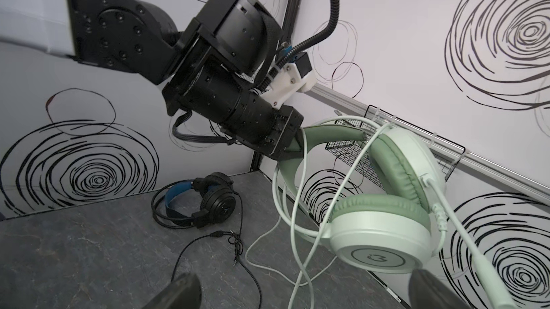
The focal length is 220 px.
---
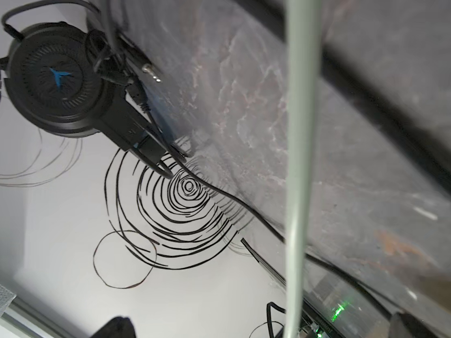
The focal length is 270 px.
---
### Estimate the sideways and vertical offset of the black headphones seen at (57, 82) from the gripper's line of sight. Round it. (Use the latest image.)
0.19 meters left / 0.04 meters up.

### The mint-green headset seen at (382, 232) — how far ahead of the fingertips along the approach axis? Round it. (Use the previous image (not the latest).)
0.08 meters.

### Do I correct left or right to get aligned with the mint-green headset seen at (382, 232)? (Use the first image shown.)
Right.

